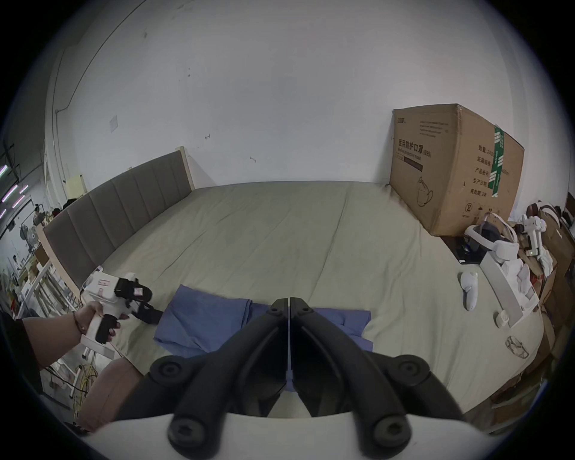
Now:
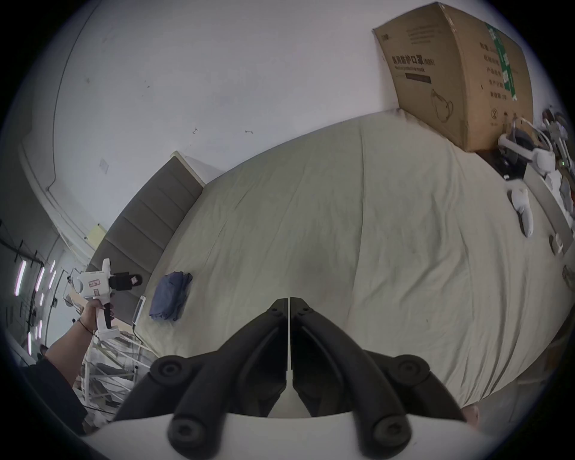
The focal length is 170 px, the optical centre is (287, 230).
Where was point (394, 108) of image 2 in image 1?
[384, 183]
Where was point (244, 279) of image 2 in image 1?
[208, 286]
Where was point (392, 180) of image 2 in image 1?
[358, 243]
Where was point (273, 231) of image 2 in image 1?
[246, 255]
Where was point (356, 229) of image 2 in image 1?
[315, 274]
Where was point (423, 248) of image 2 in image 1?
[366, 301]
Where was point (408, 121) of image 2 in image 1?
[390, 198]
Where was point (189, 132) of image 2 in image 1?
[201, 135]
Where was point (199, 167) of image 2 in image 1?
[196, 171]
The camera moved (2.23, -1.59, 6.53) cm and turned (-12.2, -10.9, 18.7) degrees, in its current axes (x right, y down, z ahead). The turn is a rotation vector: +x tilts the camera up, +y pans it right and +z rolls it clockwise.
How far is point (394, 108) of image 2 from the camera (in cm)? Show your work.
Match in image 1: (384, 183)
Lens distortion: too large to triangulate
Estimated depth ≈ 69.2 cm
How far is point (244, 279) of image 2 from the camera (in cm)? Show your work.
Match in image 1: (208, 286)
Lens distortion: too large to triangulate
Estimated depth ≈ 40.5 cm
